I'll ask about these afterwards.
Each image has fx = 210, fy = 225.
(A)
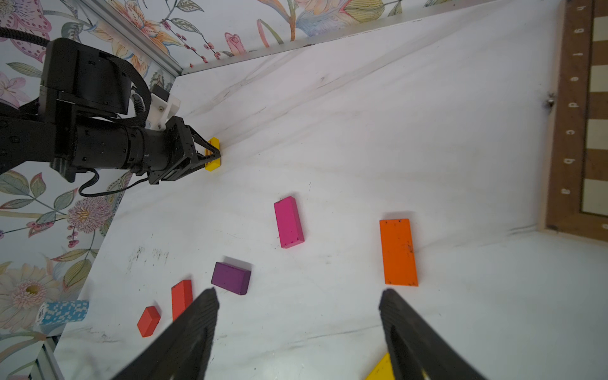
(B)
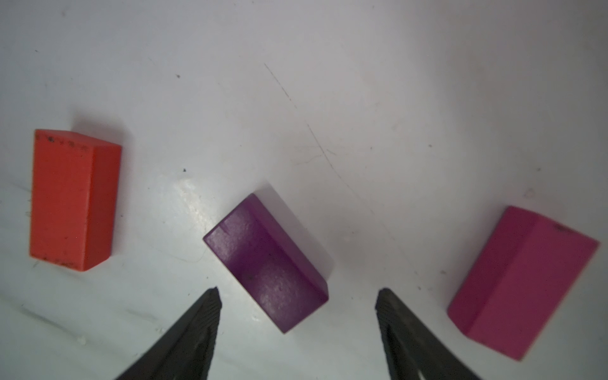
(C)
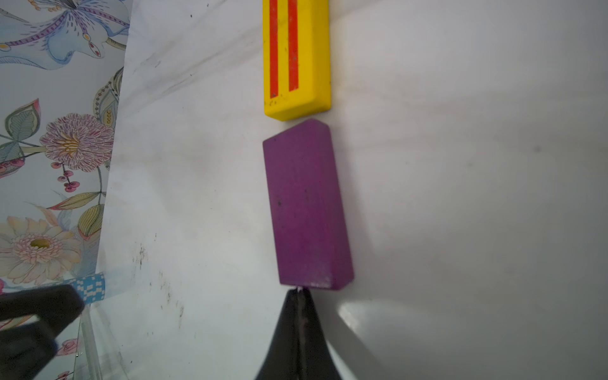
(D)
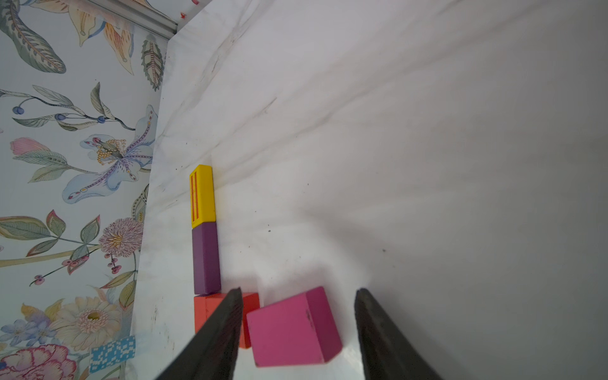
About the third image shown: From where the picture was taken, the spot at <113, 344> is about 29.3 centimeters away.
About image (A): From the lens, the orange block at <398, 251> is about 21.6 centimeters away.
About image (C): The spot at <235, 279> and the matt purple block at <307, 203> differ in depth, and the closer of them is the matt purple block at <307, 203>.
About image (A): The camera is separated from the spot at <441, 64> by 27.1 centimeters.
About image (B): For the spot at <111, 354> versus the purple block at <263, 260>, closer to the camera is the purple block at <263, 260>.
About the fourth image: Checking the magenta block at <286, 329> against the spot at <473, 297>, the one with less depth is the spot at <473, 297>.
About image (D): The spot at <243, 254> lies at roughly 17.5 centimeters from the camera.
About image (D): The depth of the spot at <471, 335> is 7.2 centimeters.
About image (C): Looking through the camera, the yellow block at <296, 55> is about 8.5 centimeters away.
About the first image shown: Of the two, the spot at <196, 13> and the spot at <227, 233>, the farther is the spot at <196, 13>.
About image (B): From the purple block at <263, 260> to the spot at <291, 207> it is 2.7 centimeters.
